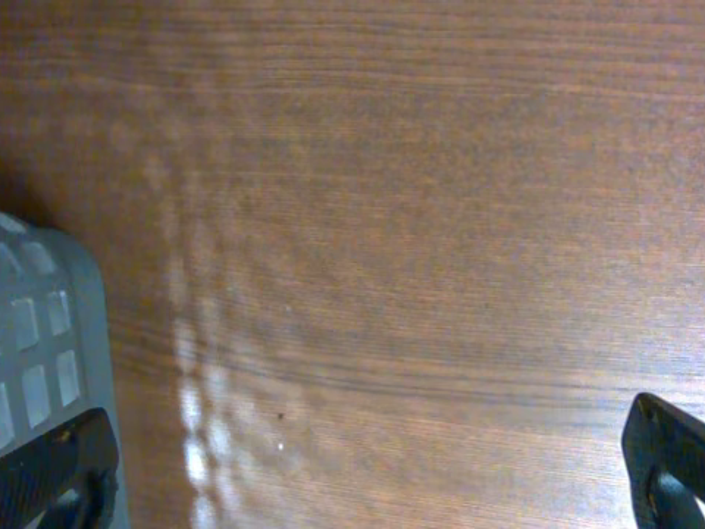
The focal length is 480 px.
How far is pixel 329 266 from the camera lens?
0.265m

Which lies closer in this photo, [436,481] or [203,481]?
[436,481]

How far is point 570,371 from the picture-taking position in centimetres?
25.0

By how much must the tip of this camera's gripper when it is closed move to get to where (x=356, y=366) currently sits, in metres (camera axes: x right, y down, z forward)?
(0.002, 0.024, 0.175)

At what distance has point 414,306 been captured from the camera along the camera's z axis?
0.852 ft

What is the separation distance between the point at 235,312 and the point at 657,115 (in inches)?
9.57

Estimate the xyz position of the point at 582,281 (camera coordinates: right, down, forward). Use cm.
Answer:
(11.8, 0.9, 24.3)

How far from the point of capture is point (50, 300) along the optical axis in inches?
9.24

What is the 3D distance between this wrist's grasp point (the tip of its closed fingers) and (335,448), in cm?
19.8

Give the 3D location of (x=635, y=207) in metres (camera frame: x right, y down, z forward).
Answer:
(0.141, -0.028, 0.234)

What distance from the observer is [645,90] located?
22.7 centimetres

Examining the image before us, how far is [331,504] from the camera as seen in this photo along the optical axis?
28.3 cm

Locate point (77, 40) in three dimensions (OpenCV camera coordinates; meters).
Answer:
(-0.159, -0.129, 0.275)

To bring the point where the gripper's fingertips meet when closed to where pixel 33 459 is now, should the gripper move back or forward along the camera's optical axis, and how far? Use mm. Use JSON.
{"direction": "back", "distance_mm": 23}

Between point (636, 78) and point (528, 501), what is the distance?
0.228m

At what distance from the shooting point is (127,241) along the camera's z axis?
285 mm

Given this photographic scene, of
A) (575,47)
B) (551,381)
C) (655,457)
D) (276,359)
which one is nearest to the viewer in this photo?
(655,457)

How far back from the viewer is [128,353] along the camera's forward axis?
0.964 ft

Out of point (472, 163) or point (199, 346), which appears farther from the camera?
point (199, 346)

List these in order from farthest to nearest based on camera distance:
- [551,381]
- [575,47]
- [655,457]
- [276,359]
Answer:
1. [276,359]
2. [551,381]
3. [575,47]
4. [655,457]

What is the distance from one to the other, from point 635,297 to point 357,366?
0.492 ft

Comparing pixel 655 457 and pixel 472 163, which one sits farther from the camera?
pixel 472 163

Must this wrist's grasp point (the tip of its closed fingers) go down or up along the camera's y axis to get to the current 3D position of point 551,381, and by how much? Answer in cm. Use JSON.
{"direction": "down", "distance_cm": 2.8}

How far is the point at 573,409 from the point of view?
0.252 m

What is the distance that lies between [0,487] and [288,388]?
21.8cm

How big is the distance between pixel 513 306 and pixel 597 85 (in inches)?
4.59

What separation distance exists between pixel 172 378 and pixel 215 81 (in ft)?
0.577
